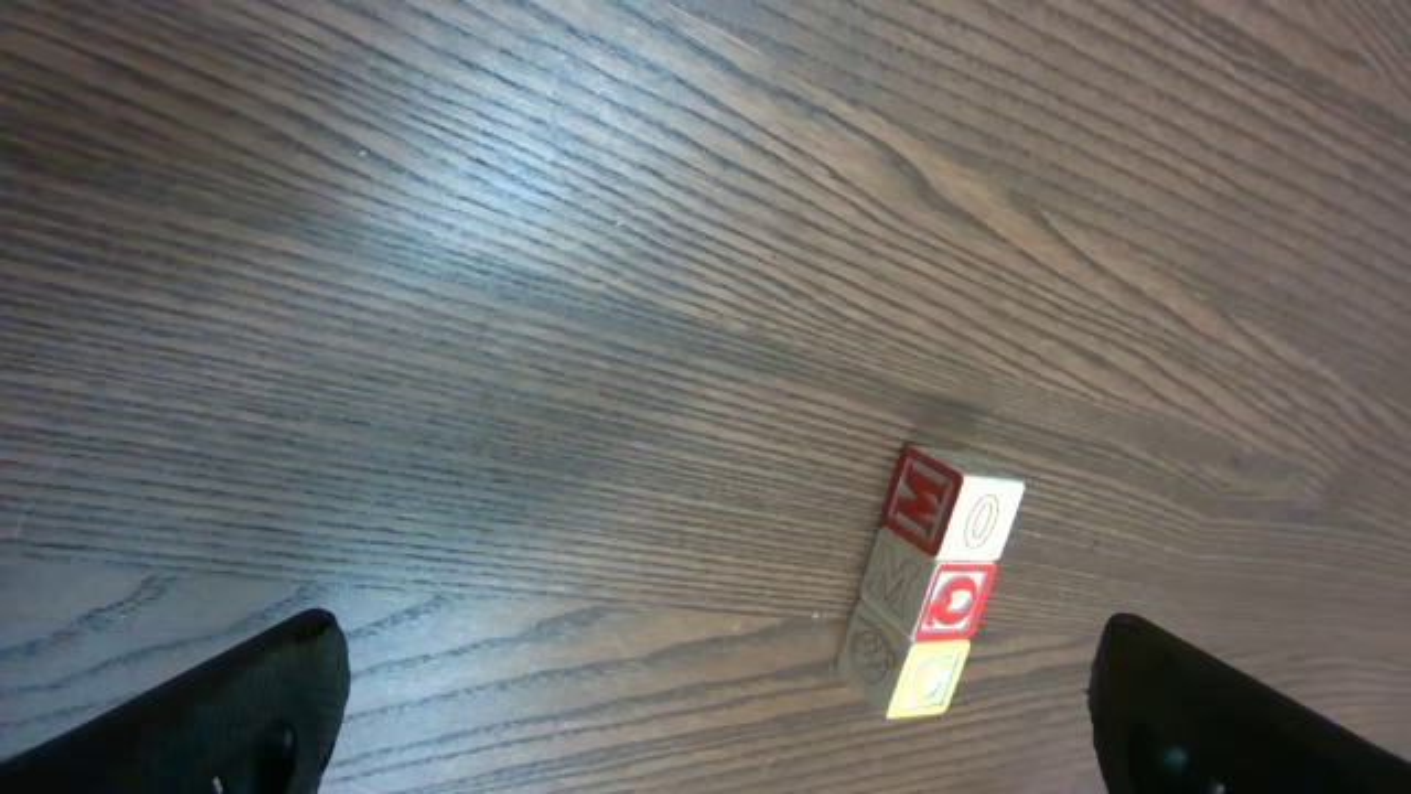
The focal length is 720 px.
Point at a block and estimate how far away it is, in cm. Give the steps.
Location: (953, 497)
Edges: (892, 486), (1011, 525)
Span in the image = sqrt((1011 - 892)**2 + (525 - 486)**2) = 125 px
True span ~ 4.2 cm
Depth = focal length * true span / span in the image = 720 * 4.2 / 125 = 24.2 cm
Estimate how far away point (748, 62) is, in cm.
19.0
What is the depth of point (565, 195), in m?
0.180
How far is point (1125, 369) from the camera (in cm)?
29.8
